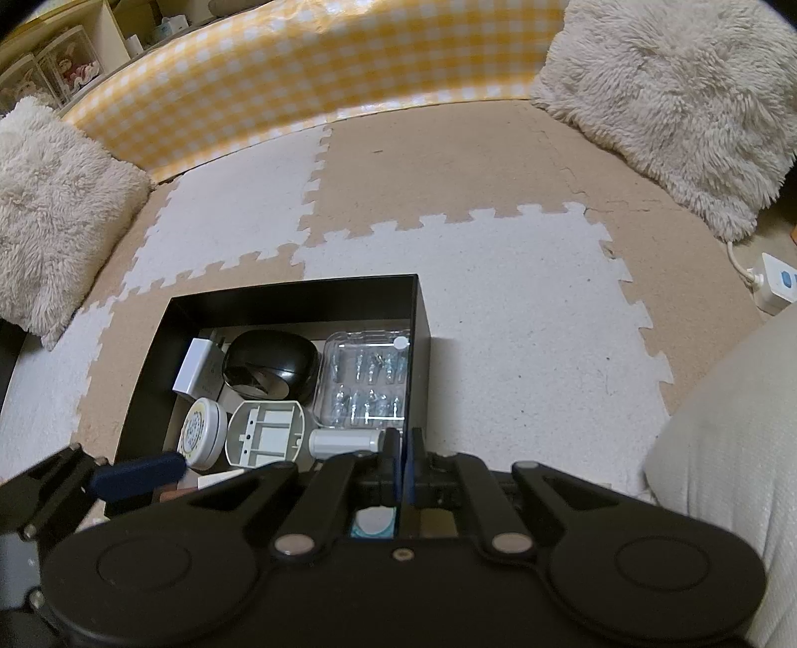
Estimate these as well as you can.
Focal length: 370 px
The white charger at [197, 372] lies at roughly 24.8 centimeters from the camera.
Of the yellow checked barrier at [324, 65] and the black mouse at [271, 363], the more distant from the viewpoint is the yellow checked barrier.
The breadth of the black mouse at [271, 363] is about 5.1 centimeters.
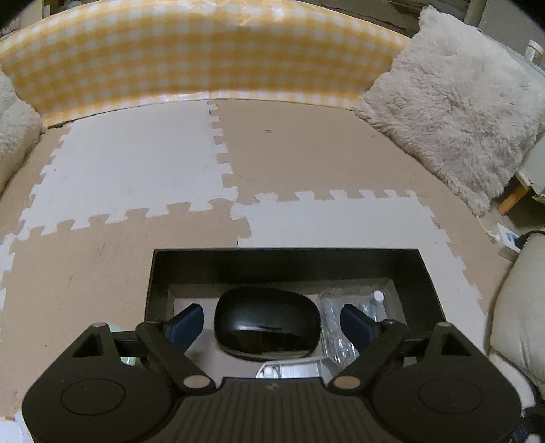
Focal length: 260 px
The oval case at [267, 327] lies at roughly 16.8 centimeters from the camera.
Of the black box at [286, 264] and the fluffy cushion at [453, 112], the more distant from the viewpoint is the fluffy cushion.
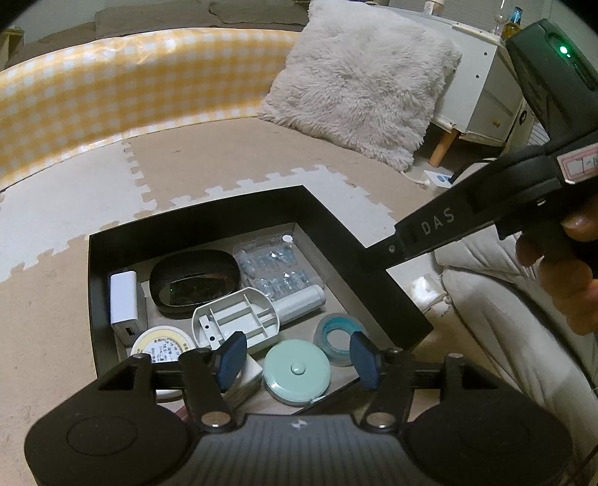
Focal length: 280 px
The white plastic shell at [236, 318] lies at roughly 20.8 centimeters from the camera.
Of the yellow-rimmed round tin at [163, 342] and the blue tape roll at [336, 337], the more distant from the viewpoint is the blue tape roll.
